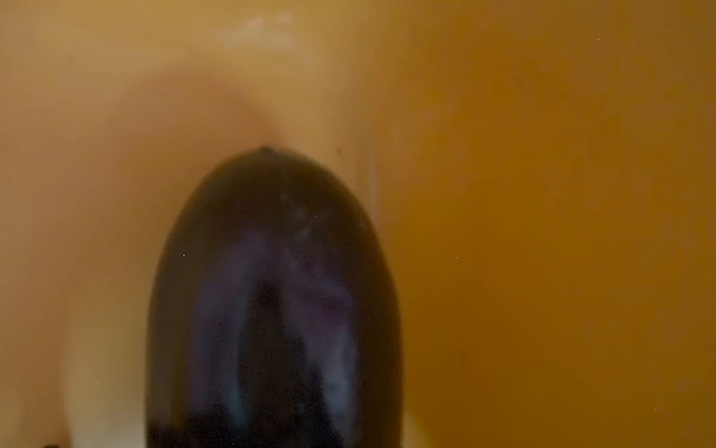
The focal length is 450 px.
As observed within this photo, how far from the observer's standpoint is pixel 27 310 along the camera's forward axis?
7.5 centimetres

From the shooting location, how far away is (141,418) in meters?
0.088

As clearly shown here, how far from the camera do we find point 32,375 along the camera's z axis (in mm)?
78

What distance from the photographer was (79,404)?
3.25 inches

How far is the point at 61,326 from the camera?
0.079 meters

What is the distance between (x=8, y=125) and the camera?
0.067 metres

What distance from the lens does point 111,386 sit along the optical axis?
85mm

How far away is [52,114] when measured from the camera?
0.069 metres

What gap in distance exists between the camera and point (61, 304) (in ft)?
0.256
